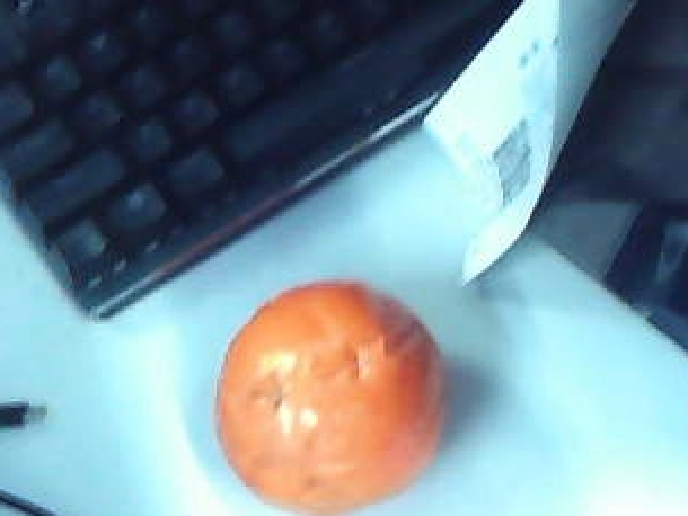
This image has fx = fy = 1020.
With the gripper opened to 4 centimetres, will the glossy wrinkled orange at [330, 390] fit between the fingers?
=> No
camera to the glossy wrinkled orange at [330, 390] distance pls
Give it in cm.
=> Approximately 31.1 centimetres.
